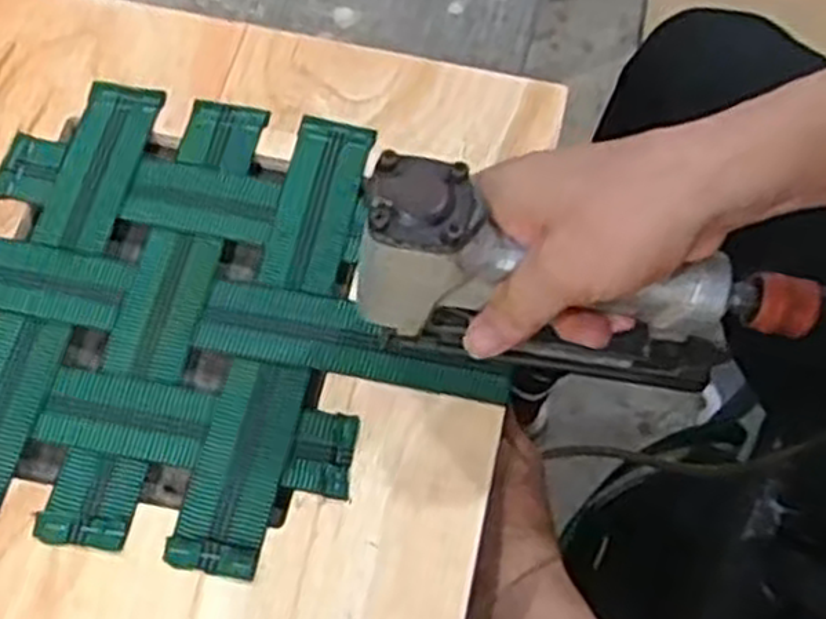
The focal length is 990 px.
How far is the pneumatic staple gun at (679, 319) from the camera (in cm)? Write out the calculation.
Edge pixels: (365, 220), (813, 328)
Real size: about 22.4 cm
Size in the image = sqrt((813 - 365)^2 + (328 - 220)^2) = 461 px
Distance = focal length * real size / size in the image = 990 * 22.4 / 461 = 48.1 cm
